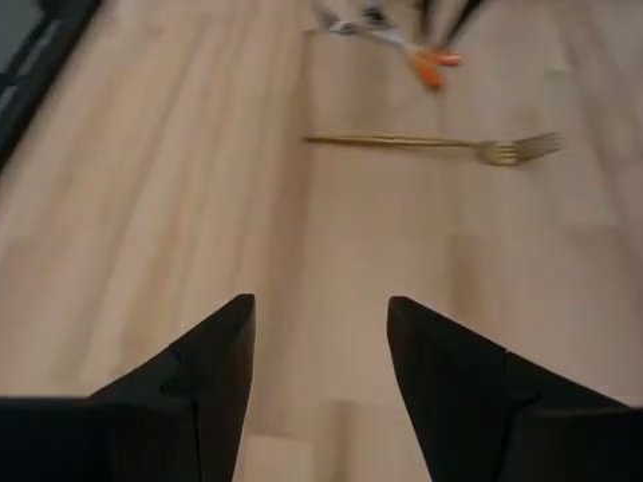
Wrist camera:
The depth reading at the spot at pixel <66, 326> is 29.5 centimetres.
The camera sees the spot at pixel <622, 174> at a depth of 38.9 centimetres.
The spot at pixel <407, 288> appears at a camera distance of 32.4 centimetres.
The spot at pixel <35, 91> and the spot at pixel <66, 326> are 25.4 centimetres apart.
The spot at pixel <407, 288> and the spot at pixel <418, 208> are 7.4 centimetres apart.
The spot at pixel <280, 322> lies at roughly 30.5 centimetres from the camera.
